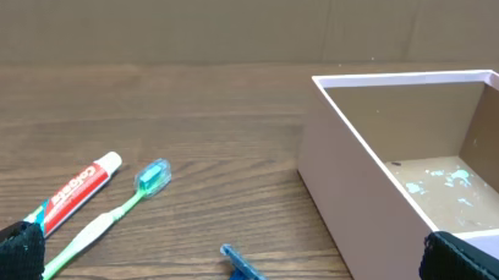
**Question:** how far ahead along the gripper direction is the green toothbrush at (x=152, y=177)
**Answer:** 0.216 metres.

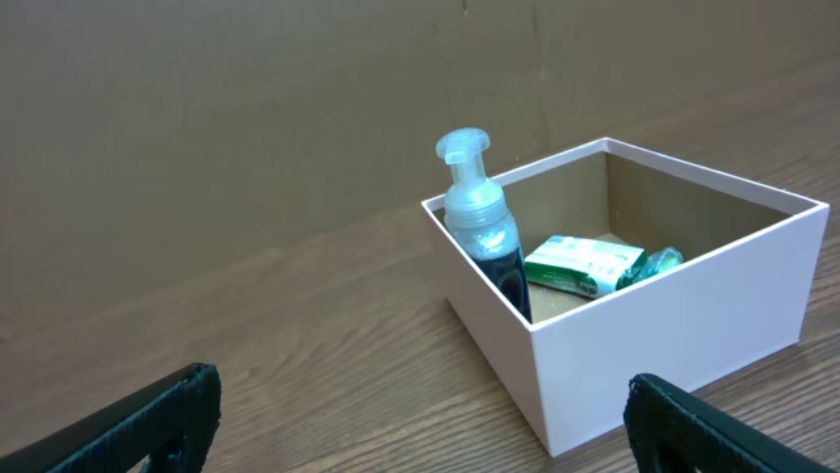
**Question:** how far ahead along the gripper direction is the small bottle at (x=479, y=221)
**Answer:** 0.188 metres.

